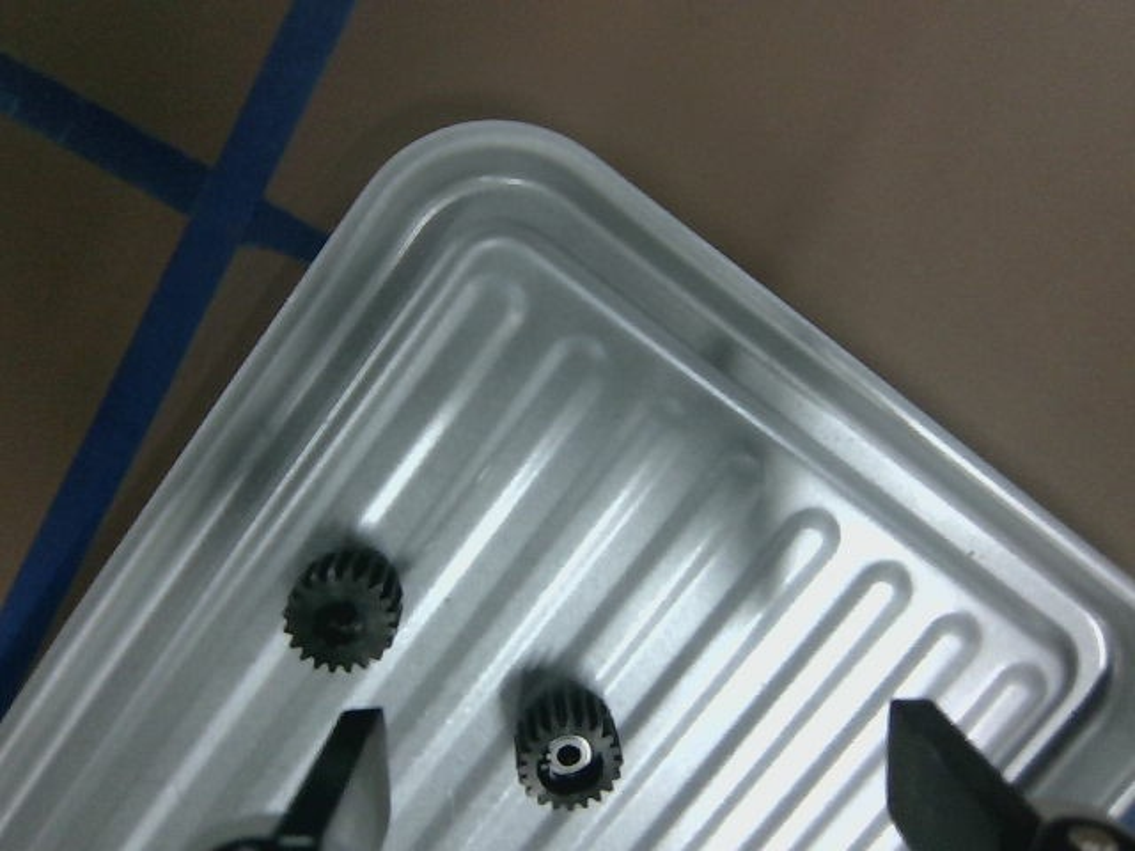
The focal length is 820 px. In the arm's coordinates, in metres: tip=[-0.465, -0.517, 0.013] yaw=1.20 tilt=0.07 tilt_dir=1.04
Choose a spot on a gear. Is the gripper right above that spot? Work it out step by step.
Gear: at (344, 601)
Spot straight below the gripper: (621, 688)
Gap right in the image ≈ -0.055 m
Gap up in the image ≈ 0.026 m
Image right, in the arm's axes = (cos(yaw), sin(yaw)) = (cos(1.20), sin(1.20)) = (0.362, 0.932)
Image up, in the arm's axes = (-sin(yaw), cos(yaw)) = (-0.932, 0.362)
Move = gap right × image right + gap up × image up = -0.055 × (0.362, 0.932) + 0.026 × (-0.932, 0.362) = (-0.044, -0.042) m
New position = tip + move = (-0.465, -0.517) + (-0.044, -0.042) = (-0.509, -0.559) m
Length of the move = √((-0.044)² + (-0.042)²) = 0.061 m
Lined up (within 0.02 m)? 0.061 ≥ 0.02, so no
